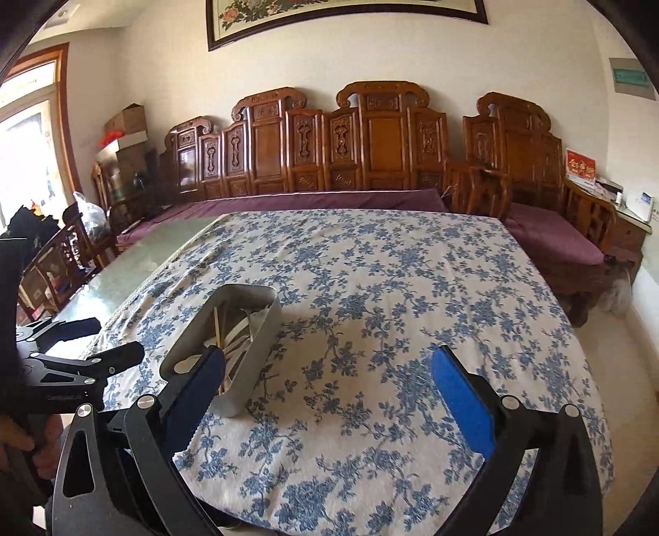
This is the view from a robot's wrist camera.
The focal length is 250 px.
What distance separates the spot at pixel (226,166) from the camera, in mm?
1506

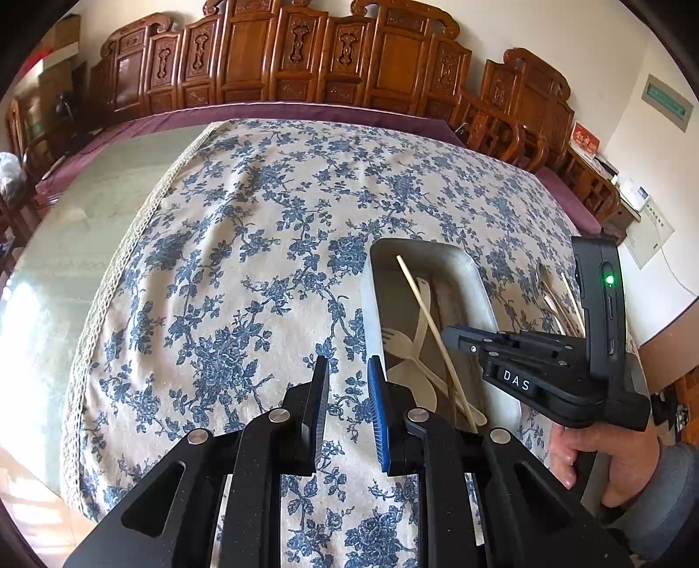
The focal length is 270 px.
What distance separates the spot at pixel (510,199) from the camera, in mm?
507

